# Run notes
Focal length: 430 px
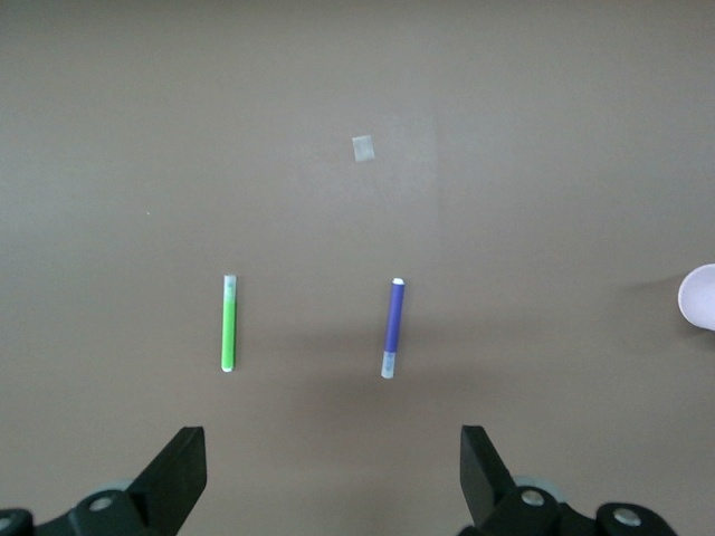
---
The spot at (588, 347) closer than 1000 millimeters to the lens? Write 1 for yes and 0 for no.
1
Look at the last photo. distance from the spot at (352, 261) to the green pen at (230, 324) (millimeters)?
roughly 184 millimeters
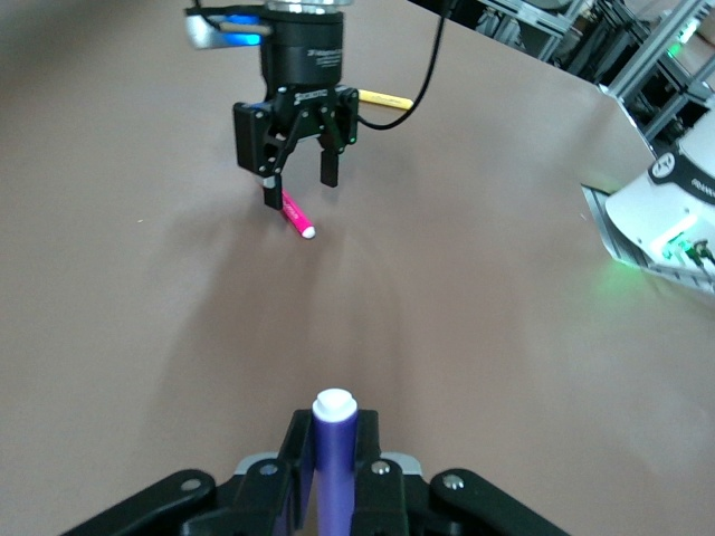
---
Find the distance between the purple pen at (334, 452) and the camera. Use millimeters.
Estimated at 144 millimeters.
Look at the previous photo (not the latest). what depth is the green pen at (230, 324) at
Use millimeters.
581 millimeters or so.
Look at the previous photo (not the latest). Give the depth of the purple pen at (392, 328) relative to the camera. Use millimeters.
Roughly 565 millimeters.
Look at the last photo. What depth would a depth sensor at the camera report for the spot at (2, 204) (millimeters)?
Close to 398 millimeters.
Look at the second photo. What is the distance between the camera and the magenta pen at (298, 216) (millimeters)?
The depth is 490 millimeters.
